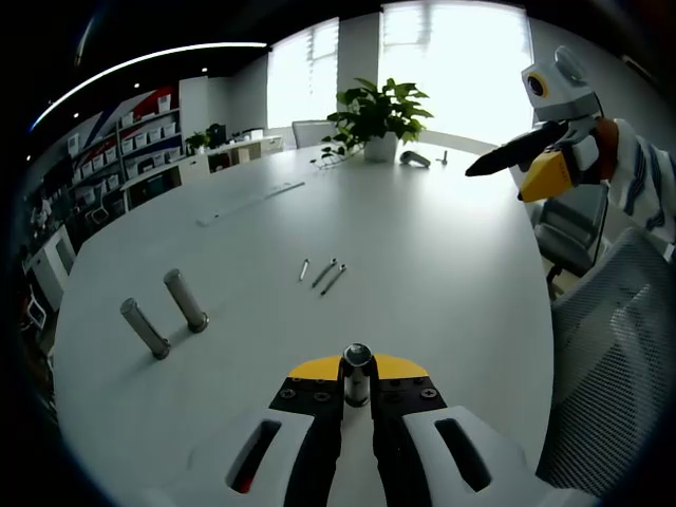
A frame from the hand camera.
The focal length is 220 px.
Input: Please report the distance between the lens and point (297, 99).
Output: About 292.2 centimetres.
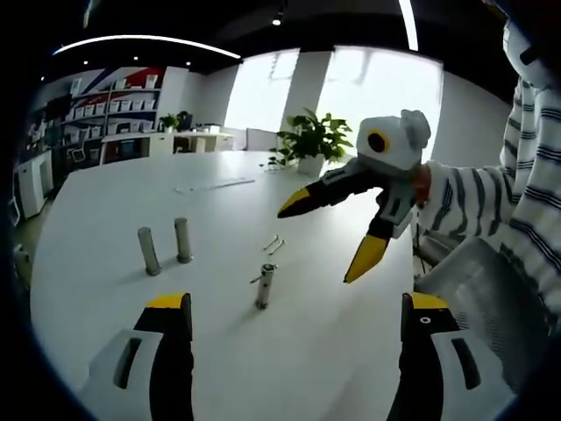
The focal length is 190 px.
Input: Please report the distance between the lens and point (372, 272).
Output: About 31.4 centimetres.
